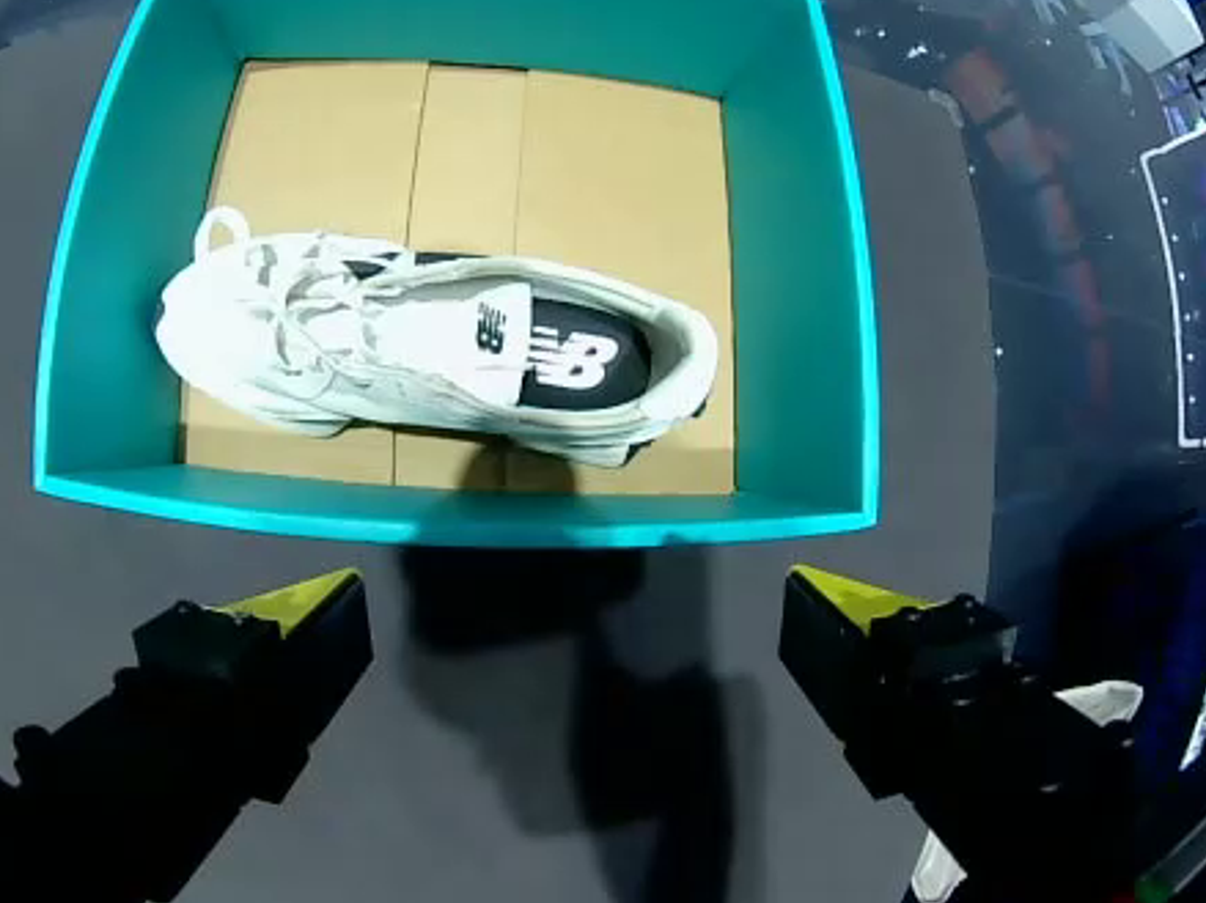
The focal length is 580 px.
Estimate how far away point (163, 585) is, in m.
0.29
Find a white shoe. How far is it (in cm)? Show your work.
Position in the image: (429, 341)
Edge pixels: (424, 427), (451, 256)
Apparent size = √((451 - 424)² + (427 - 256)²) = 173 px
Actual size ≈ 7.5 cm
Distance from the camera = focal length × actual size / apparent size = 580 × 7.5 / 173 = 25.1 cm
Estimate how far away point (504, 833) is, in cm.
30.7
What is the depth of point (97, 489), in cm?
17.1
